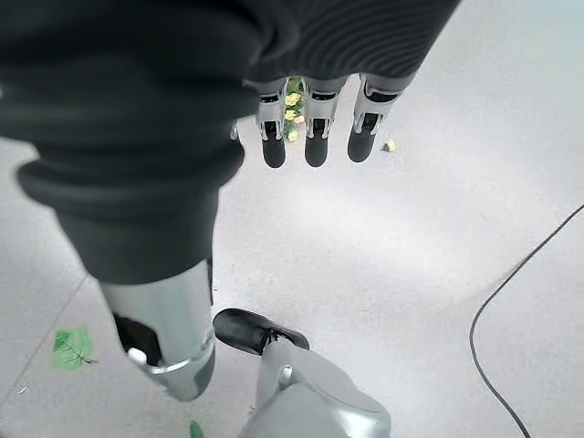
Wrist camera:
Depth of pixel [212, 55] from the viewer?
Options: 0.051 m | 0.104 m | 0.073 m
0.051 m
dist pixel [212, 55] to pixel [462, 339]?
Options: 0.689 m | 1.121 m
0.689 m
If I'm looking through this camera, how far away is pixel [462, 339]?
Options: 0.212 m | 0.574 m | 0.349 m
0.574 m
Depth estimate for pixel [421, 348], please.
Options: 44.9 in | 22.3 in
22.3 in
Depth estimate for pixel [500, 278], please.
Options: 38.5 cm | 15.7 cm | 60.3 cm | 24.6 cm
60.3 cm
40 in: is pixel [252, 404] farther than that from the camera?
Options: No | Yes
No
